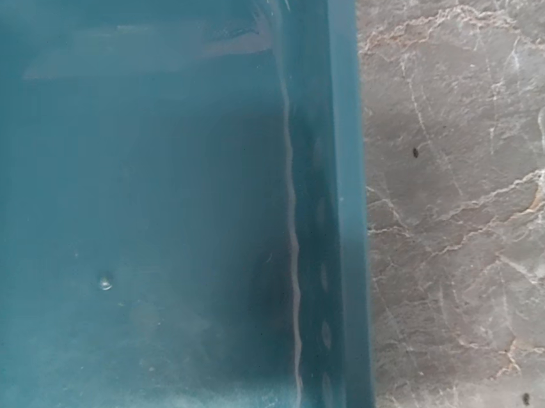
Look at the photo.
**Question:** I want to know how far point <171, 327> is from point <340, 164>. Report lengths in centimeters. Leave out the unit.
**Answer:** 9.4

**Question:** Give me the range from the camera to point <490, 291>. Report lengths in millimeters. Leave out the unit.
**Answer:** 144

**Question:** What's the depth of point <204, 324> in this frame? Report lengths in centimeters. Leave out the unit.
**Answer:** 15.0

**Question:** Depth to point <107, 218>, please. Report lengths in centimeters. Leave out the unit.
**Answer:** 15.7

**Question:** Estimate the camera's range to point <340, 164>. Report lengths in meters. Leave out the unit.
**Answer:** 0.087

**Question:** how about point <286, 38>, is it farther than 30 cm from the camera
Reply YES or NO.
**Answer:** NO

